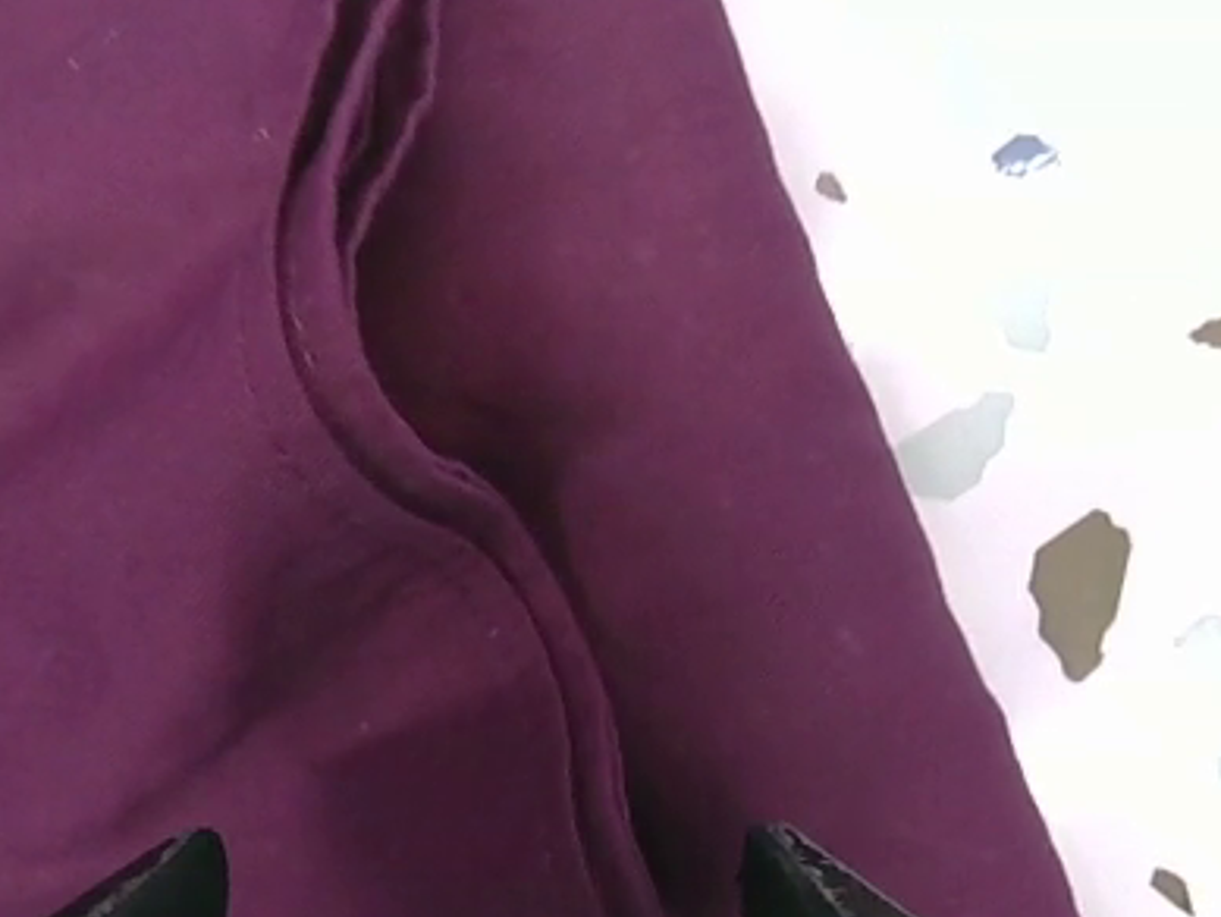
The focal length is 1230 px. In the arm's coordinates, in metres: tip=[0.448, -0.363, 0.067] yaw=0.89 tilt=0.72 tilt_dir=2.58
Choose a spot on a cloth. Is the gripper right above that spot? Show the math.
Cloth: pixel (167, 356)
Spot straight below the gripper: (488, 839)
Offset right in the image ~ -0.036 m
Offset up in the image ~ 0.057 m
Image right, in the arm's axes = (cos(yaw), sin(yaw)) = (cos(0.89), sin(0.89)) = (0.629, 0.777)
Image up, in the arm's axes = (-sin(yaw), cos(yaw)) = (-0.777, 0.629)
Move = offset right * image right + offset up * image up = -0.036 * (0.629, 0.777) + 0.057 * (-0.777, 0.629) = (-0.067, 0.008) m
Target = tip + move = (0.448, -0.363) + (-0.067, 0.008) = (0.381, -0.355) m
Length of the move = sqrt((-0.067)**2 + 0.008**2) = 0.067 m
Lined up (within 0.02 m)? 0.067 >= 0.02, so no
